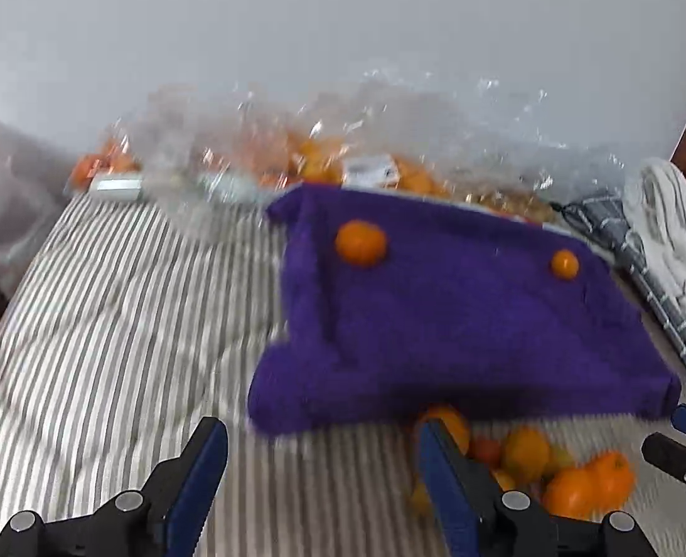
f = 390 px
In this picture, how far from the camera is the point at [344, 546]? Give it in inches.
6.2 inches
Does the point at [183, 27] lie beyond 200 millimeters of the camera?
yep
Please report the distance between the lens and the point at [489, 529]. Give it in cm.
6.4 centimeters
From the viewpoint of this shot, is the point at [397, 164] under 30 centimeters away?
nope
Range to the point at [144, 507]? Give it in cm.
6.2 centimeters
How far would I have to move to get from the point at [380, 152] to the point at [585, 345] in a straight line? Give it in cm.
29.0 centimeters
